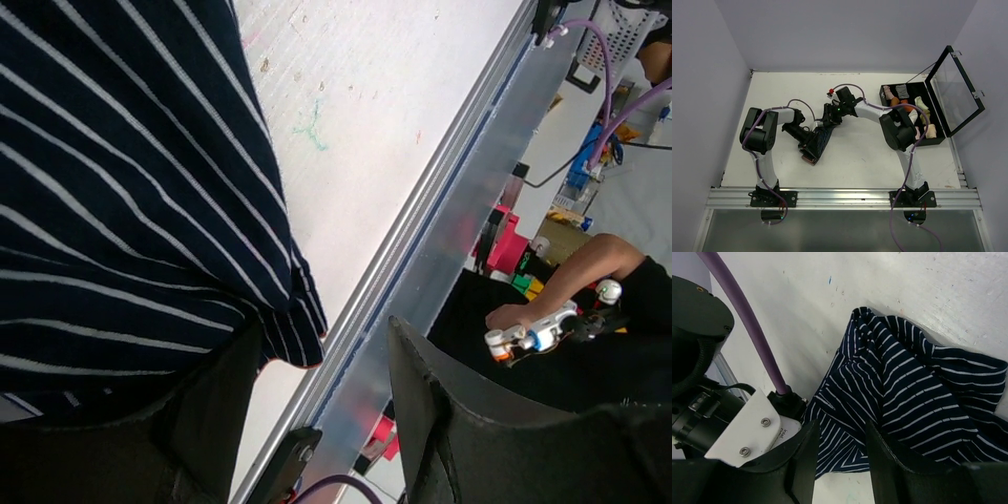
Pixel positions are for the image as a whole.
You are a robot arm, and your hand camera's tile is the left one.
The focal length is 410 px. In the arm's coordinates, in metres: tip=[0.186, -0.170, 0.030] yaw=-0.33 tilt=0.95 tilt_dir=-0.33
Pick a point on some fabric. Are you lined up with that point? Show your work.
Fabric: pixel (116, 178)
Spot straight below the gripper: (254, 282)
Gap right in the image ≈ -0.036 m
Gap up in the image ≈ 0.080 m
Image right, in the arm's axes = (cos(yaw), sin(yaw)) = (cos(-0.33), sin(-0.33)) = (0.946, -0.324)
Image up, in the arm's axes = (-sin(yaw), cos(yaw)) = (0.324, 0.946)
Move = gap right · image right + gap up · image up = -0.036 · (0.946, -0.324) + 0.080 · (0.324, 0.946) = (-0.008, 0.087) m
Target = tip + move = (0.186, -0.170) + (-0.008, 0.087) = (0.178, -0.083) m
Length of the move = √((-0.008)² + 0.087²) = 0.087 m
Lined up (within 0.02 m)? 0.087 ≥ 0.02, so no
